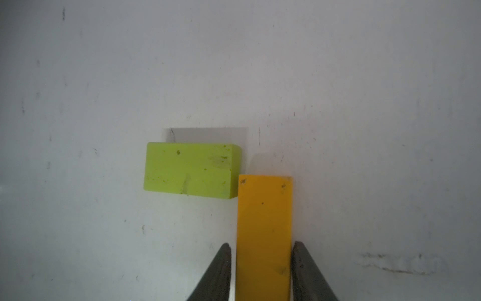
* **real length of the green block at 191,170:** 58 mm.
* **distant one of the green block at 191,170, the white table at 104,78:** The white table.
